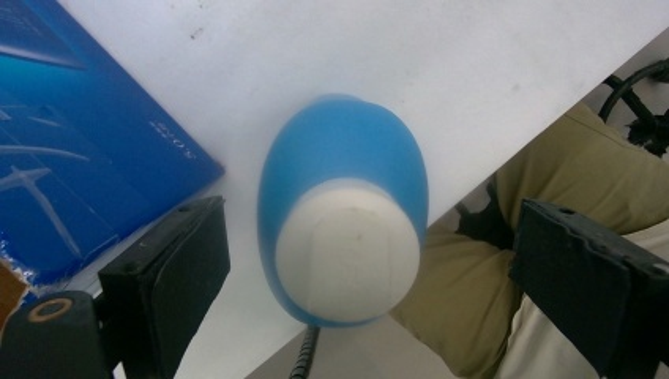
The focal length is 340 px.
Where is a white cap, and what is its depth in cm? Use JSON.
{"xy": [347, 245], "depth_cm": 6.7}
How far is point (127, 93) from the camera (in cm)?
21.6
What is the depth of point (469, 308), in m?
0.436
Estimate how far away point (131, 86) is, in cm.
23.0
